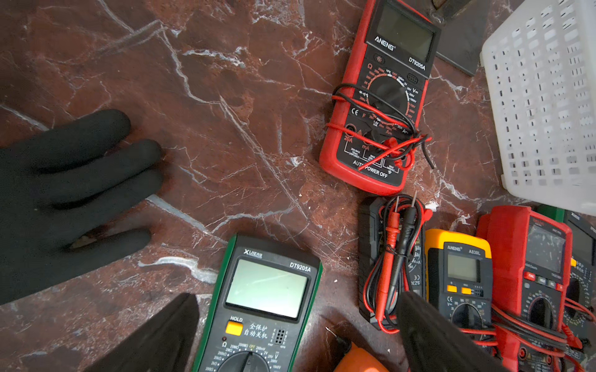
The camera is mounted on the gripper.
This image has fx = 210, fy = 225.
Operator: How much farther forward along the approach axis is the green multimeter seen at (270, 274) than the fingertips, in centimetres? Use a full sentence.
Robot: The forward distance from the fingertips along the approach axis to the green multimeter seen at (270, 274) is 6.3 cm.
Operator: Horizontally speaking, is the red multimeter seen at (373, 138) right of the tool tip? Write 1 for yes and 0 for no.
Robot: 1
Operator: Required end-effector translation to the black glove seen at (67, 188), in centimetres? Use a full sentence.
Robot: The arm brings its fingertips to the black glove seen at (67, 188) by translating the gripper 16.1 cm to the left, 2.0 cm up and 6.8 cm forward.
Operator: What depth would a depth sensor at the camera report for the red multimeter seen at (373, 138), in centimetres? Use a full sentence.
Robot: From the lens, the red multimeter seen at (373, 138) is about 18.1 cm away.
Operator: How far away is the red-cased multimeter seen at (528, 241) from the hand's fingertips, in centimetres? Use a full sentence.
Robot: The gap between the jaw tips and the red-cased multimeter seen at (528, 241) is about 27.6 cm.
Operator: What's the horizontal offset of the green multimeter seen at (270, 274) from the tool tip in this view, in centimetres? Use a full sentence.
Robot: The TCP must translate sideways to align with the green multimeter seen at (270, 274), by 2.2 cm to the left.
Operator: As viewed from the wrist camera, by how much is the red multimeter seen at (373, 138) above or below the gripper's line, in centimetres? Use a full sentence.
Robot: The tool-frame vertical offset from the gripper line to the red multimeter seen at (373, 138) comes out to 4.0 cm up.
